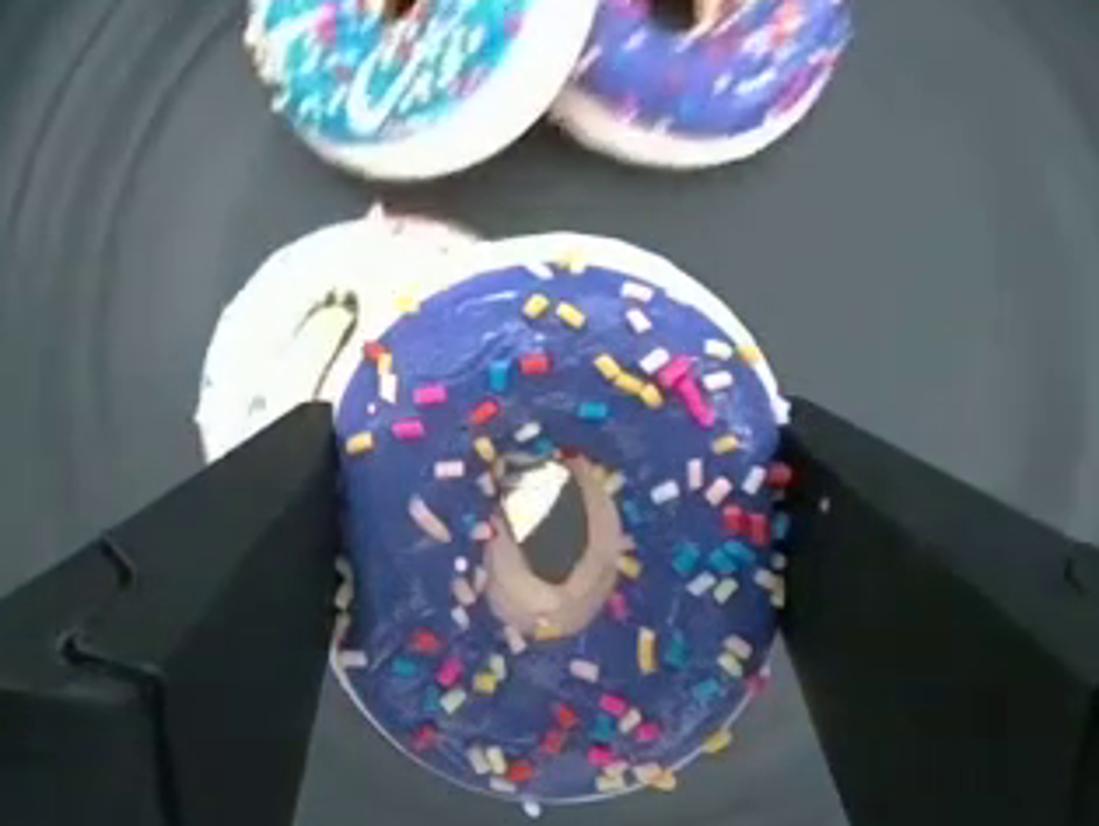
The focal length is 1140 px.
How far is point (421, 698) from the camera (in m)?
0.095
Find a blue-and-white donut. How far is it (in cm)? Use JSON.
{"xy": [561, 687], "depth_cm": 9.4}
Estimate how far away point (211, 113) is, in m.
0.171
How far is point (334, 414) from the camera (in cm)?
9.9
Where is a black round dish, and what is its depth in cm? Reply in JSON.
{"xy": [1013, 260], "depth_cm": 18.2}
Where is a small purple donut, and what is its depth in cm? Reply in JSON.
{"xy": [722, 8], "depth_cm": 16.6}
